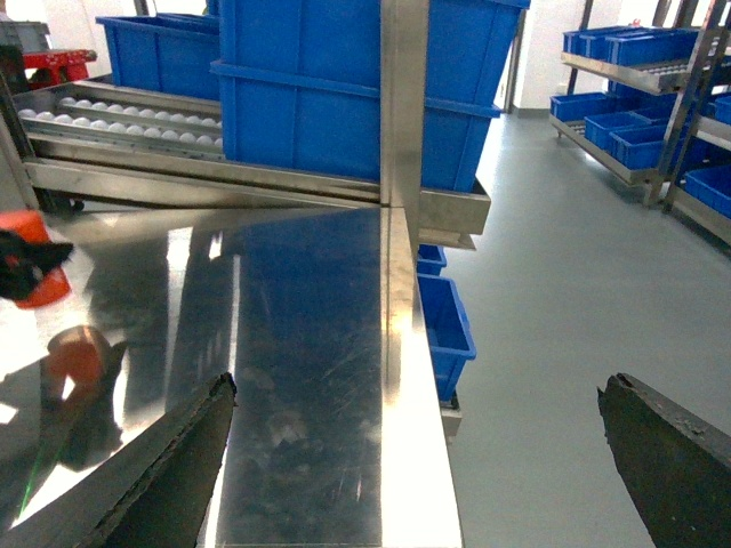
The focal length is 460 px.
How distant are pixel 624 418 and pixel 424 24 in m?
0.638

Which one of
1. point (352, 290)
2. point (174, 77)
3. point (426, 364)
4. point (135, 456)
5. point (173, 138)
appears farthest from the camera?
point (174, 77)

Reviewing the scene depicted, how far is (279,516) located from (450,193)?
0.629 meters

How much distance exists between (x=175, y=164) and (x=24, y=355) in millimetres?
435

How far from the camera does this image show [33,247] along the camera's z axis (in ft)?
1.313

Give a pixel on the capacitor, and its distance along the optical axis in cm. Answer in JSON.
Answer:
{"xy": [41, 292], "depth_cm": 41.6}

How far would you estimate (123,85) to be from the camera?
3.841ft

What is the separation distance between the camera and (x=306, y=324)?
46.9 centimetres

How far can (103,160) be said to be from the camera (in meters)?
0.764

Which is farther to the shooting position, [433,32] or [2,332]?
[433,32]

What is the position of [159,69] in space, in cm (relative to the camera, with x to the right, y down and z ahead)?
(-54.3, -54.9, 115.1)

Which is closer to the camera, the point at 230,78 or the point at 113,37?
the point at 230,78

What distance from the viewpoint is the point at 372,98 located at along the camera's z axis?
0.738m

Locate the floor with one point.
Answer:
[525,331]

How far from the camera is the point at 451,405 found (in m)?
1.127

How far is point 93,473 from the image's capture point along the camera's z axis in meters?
0.073

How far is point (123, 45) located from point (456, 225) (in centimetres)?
95.6

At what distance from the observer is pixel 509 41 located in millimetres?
688

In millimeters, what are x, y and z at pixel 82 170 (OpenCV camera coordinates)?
(-469, -185, 732)
